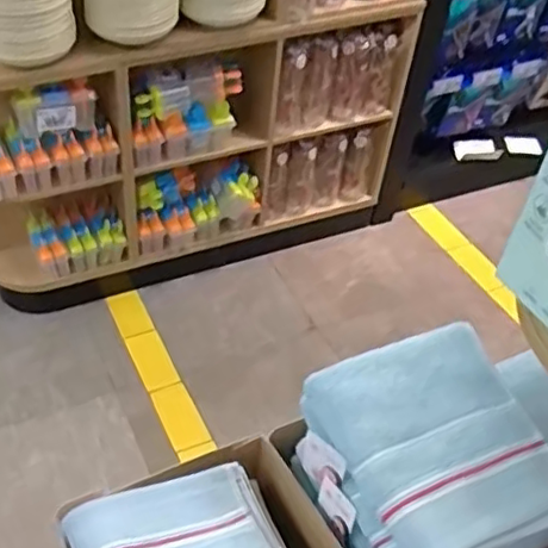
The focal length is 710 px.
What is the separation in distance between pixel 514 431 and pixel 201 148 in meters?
1.533

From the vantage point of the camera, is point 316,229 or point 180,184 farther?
point 316,229

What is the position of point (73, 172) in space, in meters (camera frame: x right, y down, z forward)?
(-0.545, -0.276, 1.898)

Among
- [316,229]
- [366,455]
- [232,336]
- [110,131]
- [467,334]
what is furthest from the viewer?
[316,229]

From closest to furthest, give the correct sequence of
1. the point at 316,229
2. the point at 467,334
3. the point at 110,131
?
the point at 467,334, the point at 110,131, the point at 316,229

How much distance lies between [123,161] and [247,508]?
146.1cm

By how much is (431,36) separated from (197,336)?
108.1 centimetres

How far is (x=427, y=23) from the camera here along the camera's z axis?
2085mm

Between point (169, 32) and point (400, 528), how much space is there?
149.2 cm

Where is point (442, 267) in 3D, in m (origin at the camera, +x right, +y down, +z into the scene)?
(0.557, -0.017, 2.475)

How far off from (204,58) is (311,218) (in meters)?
0.776

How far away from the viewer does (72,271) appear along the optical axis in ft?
6.685

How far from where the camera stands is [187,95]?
1886mm

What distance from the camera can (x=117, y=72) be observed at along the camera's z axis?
1755 millimetres

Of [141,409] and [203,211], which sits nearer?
[141,409]

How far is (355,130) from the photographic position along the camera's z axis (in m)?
2.269

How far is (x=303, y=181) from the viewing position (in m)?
2.332

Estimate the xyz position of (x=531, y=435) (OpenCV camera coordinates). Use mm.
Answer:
(207, 132, 596)

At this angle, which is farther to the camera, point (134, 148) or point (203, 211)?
point (203, 211)

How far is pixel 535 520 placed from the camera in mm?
541

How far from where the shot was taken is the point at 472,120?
8.614 feet

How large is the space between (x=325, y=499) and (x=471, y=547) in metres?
0.137

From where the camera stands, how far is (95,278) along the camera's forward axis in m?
2.137
